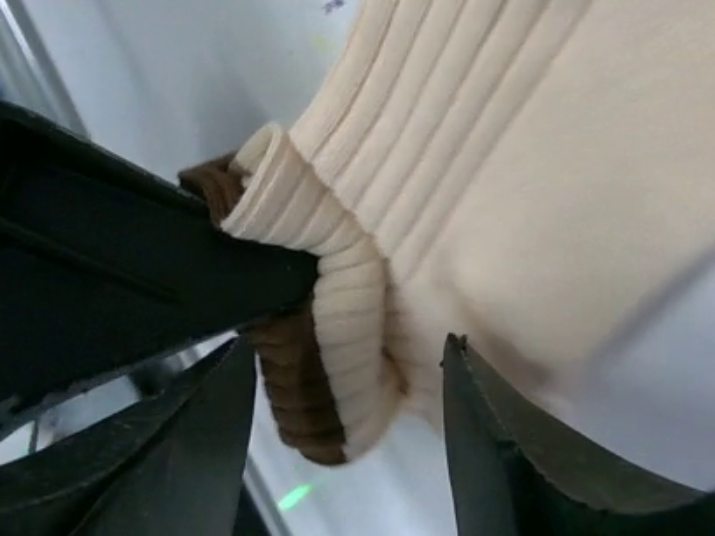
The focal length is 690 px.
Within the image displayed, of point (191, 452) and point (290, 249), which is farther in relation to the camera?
point (290, 249)

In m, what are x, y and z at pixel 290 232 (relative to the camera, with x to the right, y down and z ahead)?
(-0.015, -0.008, 0.156)

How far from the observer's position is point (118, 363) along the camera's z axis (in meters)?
0.15

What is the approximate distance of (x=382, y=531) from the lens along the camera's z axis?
260 mm

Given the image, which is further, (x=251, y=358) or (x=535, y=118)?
(x=251, y=358)

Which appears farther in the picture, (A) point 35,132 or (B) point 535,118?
(A) point 35,132

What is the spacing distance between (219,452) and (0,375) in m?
0.06

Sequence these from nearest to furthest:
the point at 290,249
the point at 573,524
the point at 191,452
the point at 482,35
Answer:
the point at 573,524 → the point at 191,452 → the point at 482,35 → the point at 290,249

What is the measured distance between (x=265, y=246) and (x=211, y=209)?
0.054ft

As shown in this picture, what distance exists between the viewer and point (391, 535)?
0.839ft

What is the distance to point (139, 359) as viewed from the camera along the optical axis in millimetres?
154

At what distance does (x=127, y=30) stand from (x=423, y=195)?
0.13 m

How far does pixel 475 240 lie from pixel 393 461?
107 mm

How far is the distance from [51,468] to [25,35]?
265 millimetres

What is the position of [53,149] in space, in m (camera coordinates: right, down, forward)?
(-0.065, -0.025, 0.148)

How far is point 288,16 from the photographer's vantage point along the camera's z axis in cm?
16.0

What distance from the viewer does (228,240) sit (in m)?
0.16

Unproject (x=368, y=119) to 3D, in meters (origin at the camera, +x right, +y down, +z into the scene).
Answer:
(0.002, -0.031, 0.144)

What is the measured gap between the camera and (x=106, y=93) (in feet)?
0.85

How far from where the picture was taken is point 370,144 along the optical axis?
14.6 cm

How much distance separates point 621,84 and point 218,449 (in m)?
0.09

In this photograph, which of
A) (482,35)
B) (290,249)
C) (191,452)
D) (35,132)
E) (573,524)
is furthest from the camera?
(290,249)

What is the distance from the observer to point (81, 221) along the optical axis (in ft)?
0.50
